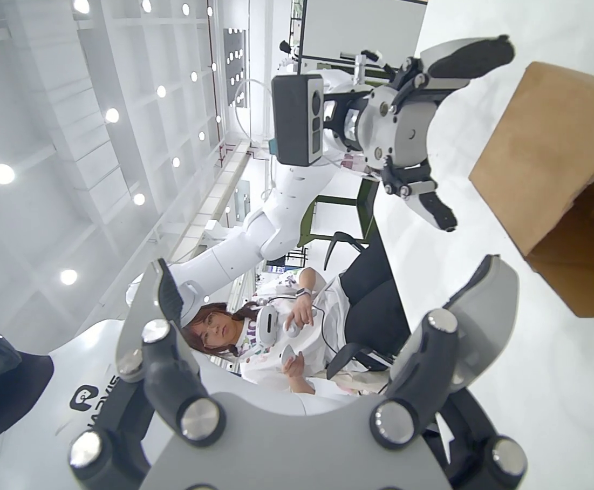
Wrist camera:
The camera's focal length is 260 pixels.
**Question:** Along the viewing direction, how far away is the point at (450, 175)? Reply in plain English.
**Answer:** Estimated at 1 ft.

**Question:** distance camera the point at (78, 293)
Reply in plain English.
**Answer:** Its depth is about 14 ft.

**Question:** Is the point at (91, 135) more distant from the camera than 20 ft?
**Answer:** No

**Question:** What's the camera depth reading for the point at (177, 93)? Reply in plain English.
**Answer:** About 17 ft from the camera.

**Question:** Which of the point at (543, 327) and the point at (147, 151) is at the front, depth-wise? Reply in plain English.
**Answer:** I'd say the point at (543, 327).

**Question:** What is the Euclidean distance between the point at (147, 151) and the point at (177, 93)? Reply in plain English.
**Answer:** Looks like 5 ft.

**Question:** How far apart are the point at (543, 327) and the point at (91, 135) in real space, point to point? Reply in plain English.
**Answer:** Estimated: 18 ft.

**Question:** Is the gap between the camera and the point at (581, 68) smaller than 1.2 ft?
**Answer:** Yes

